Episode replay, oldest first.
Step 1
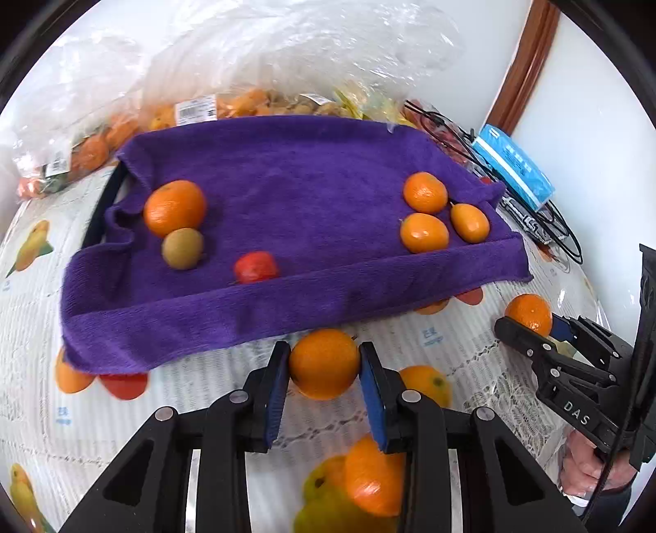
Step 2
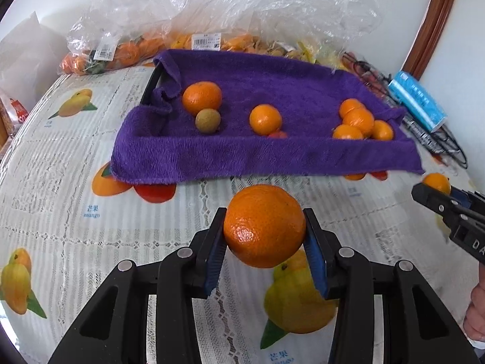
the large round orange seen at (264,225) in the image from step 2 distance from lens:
9 centimeters
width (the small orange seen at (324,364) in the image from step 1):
3 centimeters
